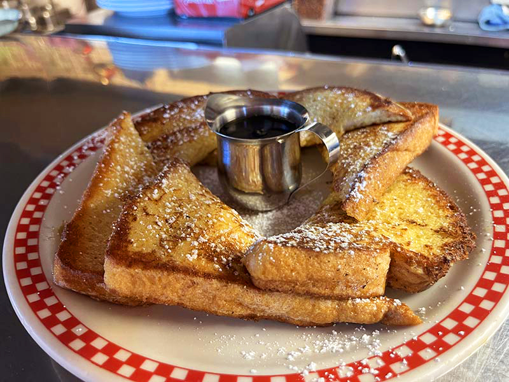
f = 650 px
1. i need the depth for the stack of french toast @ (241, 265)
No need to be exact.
About 0.29m.
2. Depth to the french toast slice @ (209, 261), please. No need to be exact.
That's 0.29m.
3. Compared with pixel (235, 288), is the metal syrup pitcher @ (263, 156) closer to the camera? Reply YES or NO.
NO.
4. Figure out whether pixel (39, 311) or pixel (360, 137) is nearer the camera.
Going with pixel (39, 311).
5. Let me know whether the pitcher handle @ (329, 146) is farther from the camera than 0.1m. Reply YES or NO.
YES.
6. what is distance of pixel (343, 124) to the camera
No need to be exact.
It's about 0.38m away.
